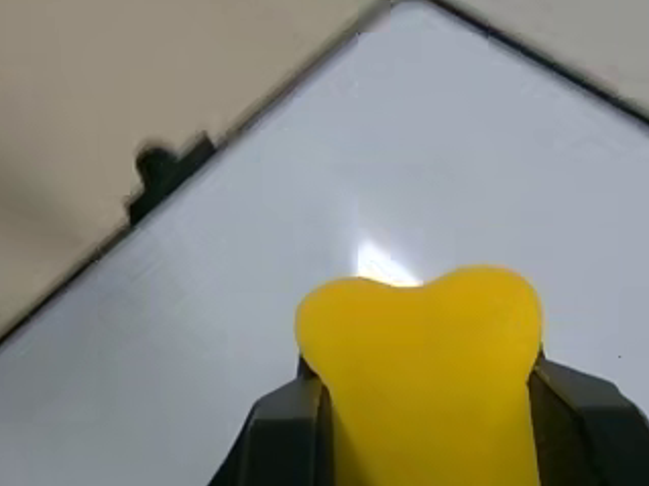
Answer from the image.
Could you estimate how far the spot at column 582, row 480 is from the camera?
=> 7.5 centimetres, roughly.
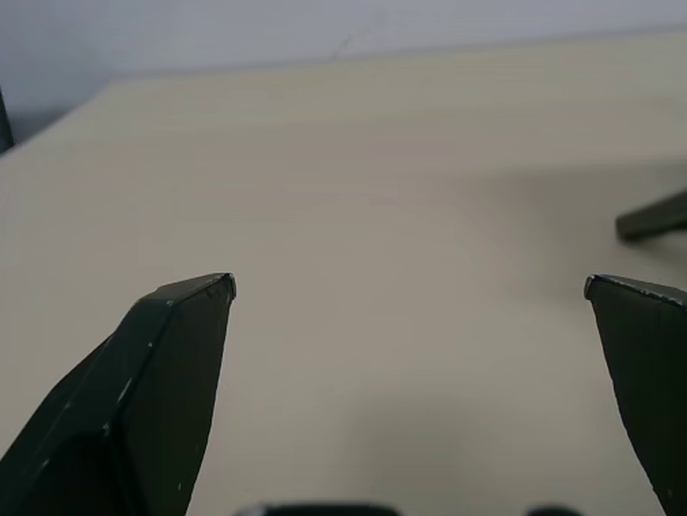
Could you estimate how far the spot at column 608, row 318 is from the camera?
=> 9.5 centimetres, roughly.
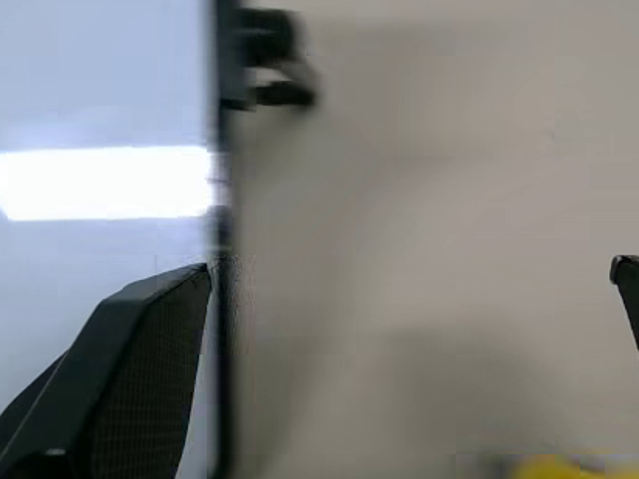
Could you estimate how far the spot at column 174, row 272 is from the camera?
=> 10.1 centimetres, roughly.
